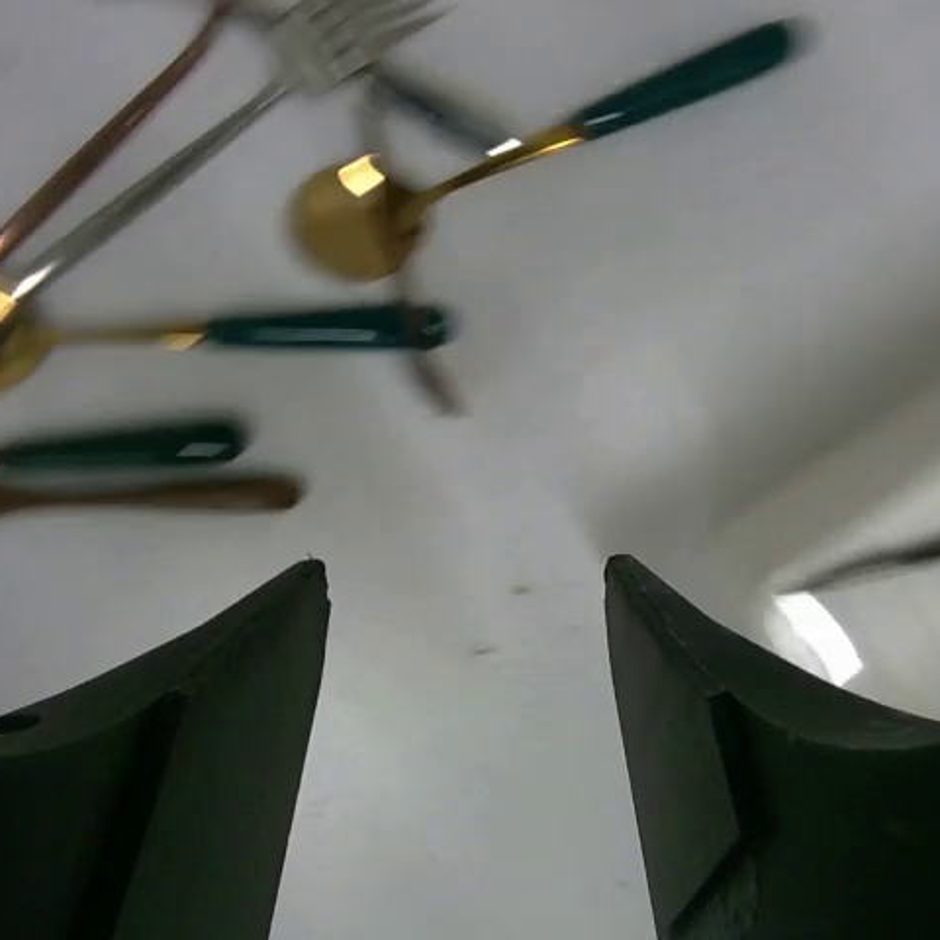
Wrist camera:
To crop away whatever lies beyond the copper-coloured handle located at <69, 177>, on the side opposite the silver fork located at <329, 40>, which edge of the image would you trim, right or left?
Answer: Left
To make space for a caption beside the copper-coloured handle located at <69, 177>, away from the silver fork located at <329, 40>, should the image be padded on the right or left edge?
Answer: Left
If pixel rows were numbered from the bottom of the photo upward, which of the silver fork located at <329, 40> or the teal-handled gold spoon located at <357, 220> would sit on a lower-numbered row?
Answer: The teal-handled gold spoon
